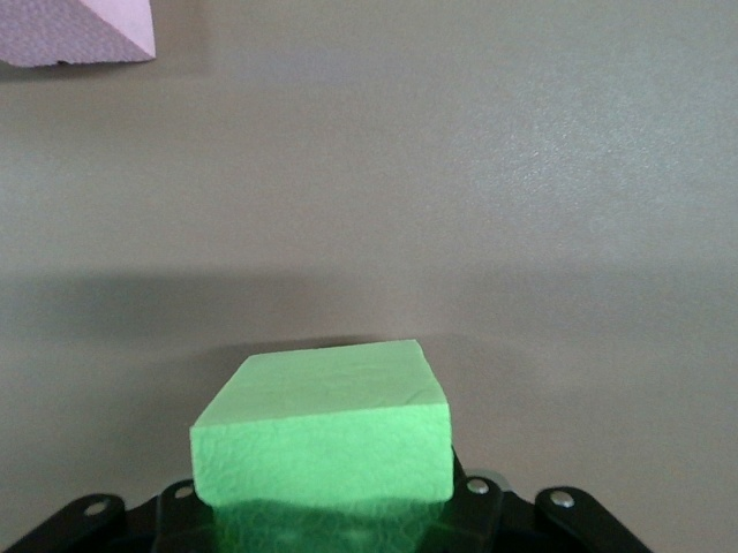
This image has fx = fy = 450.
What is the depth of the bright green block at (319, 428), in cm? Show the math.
Real size ≈ 6.3 cm
Edge pixels: (190, 437), (449, 419)
Size in the image = √((449 − 190)² + (437 − 419)²) = 260 px
Distance from the camera = focal length × real size ÷ size in the image = 450 × 6.3 ÷ 260 = 10.9 cm
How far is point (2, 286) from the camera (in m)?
0.20
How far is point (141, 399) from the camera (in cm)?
20.9
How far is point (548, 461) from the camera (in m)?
0.21
